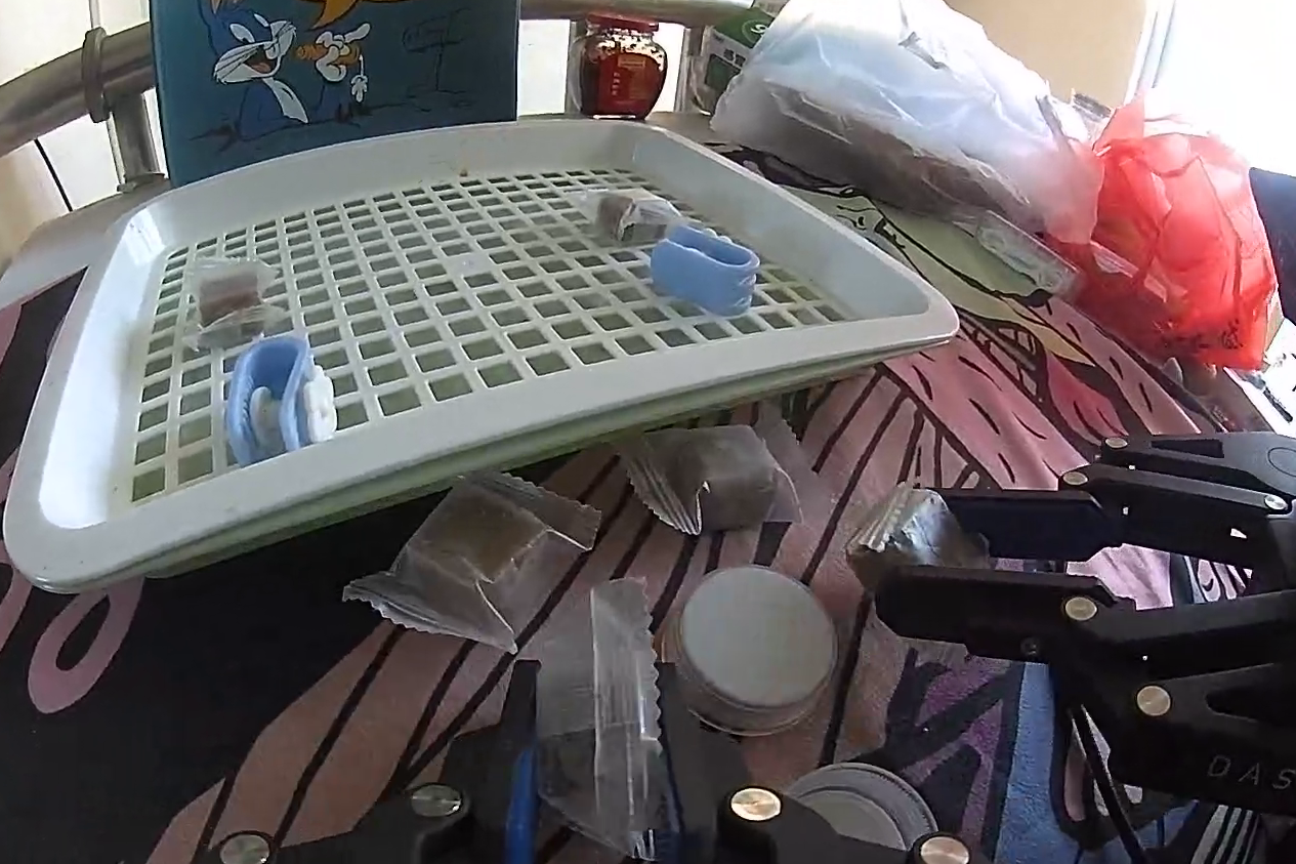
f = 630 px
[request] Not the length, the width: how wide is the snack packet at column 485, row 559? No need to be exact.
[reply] Approx. 3cm.
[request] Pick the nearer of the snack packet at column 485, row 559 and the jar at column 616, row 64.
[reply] The snack packet.
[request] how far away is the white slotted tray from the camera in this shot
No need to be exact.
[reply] Approx. 21cm.
